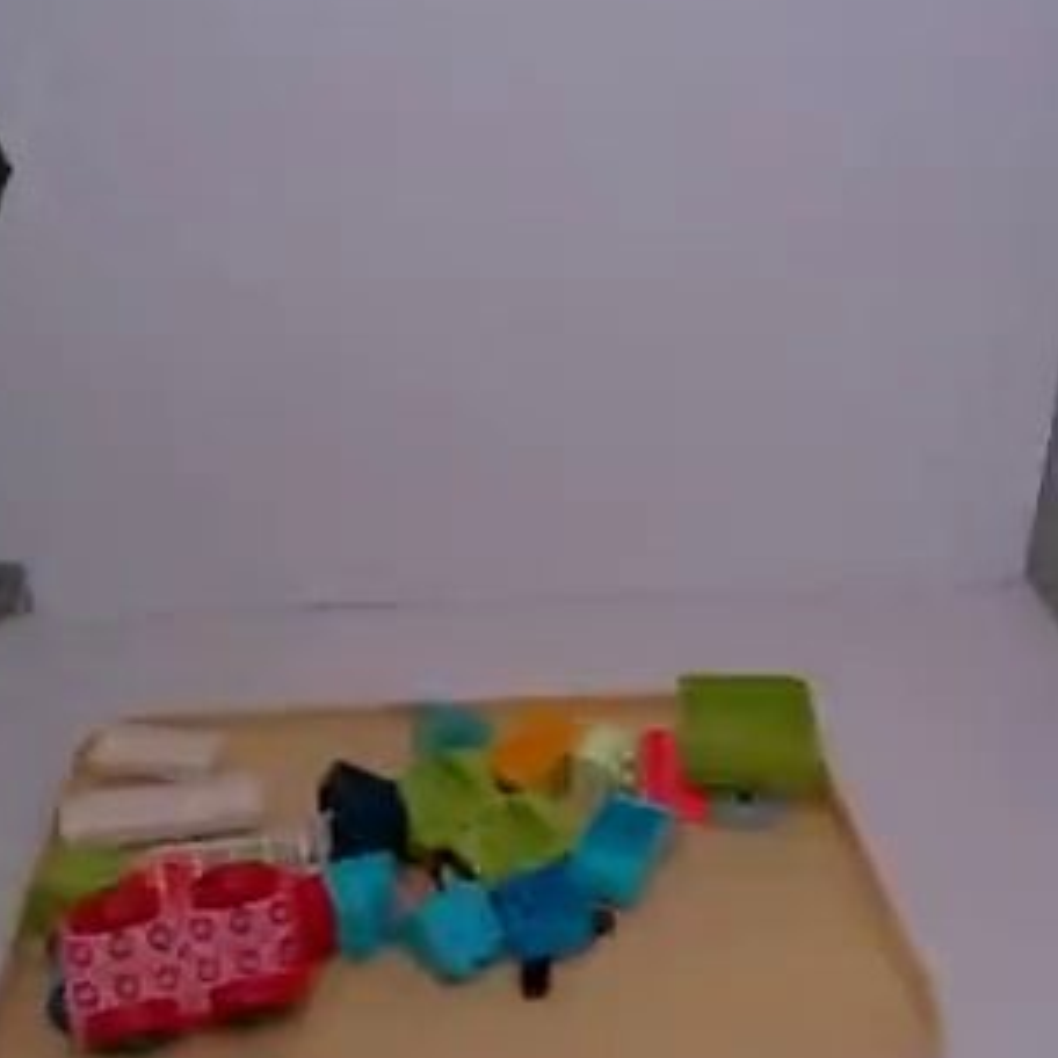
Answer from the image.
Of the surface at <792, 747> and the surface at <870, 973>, the surface at <870, 973> is lower.
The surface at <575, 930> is 2.0 centimetres above the table.
